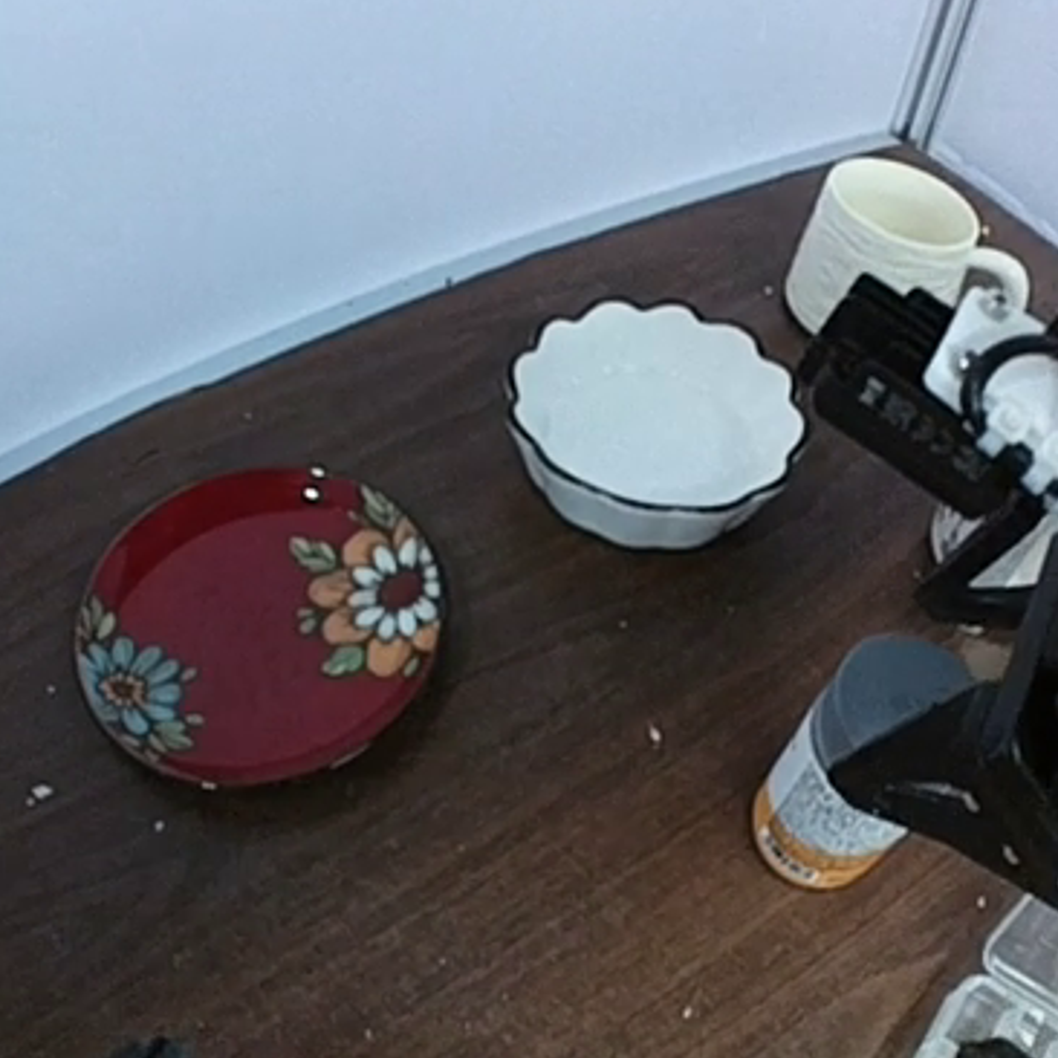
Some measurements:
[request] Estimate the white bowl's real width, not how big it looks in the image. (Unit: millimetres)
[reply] About 137 millimetres across.
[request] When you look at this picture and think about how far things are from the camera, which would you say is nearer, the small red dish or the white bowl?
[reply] That would be the small red dish.
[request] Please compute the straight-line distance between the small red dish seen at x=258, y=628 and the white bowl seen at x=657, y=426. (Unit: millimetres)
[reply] ~215 millimetres
